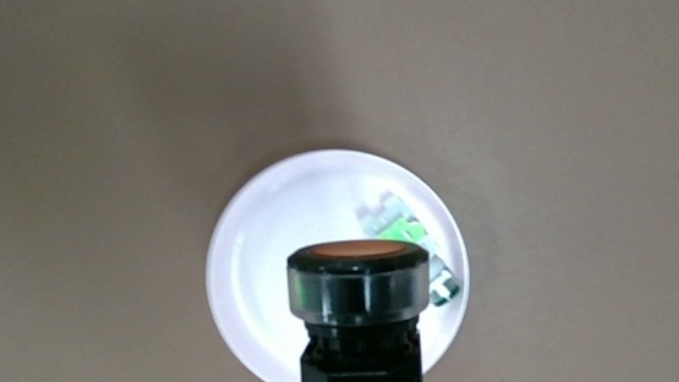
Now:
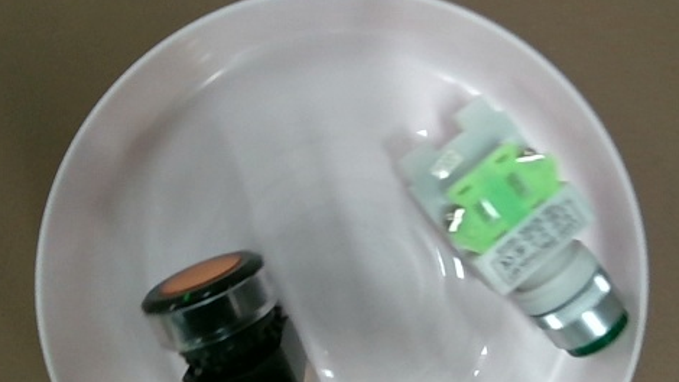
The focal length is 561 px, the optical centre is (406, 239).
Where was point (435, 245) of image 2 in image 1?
hidden
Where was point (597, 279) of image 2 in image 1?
[443, 273]
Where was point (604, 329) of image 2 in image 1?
[445, 294]
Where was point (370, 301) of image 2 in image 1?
hidden
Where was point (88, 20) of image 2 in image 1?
[227, 157]
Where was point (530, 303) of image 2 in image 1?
hidden
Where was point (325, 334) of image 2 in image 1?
hidden
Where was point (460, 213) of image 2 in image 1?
hidden
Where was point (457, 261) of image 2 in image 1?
hidden
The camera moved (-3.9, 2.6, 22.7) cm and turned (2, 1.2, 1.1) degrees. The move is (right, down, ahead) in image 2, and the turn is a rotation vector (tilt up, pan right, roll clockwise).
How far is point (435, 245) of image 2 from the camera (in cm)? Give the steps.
In image 1: hidden, so can't triangulate
Estimated depth ≈ 18.6 cm
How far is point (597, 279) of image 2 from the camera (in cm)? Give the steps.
In image 1: (443, 273)
Lens distortion: small
Corrected for the turn = (443, 273) rotated by (-2, -1.2, -1.1) degrees = (432, 292)
Parallax in x = 432 - 597 = -165 px
Pixels from centre = 432 - 406 = 26 px
Depth = (focal length × move right - pixels from centre × move ahead) / parallax = (561 × (-3.9) - 26 × 22.7) / (-165) = (-2187.9 - 590.2) / (-165) = -2778.1 / (-165) = 16.8 cm
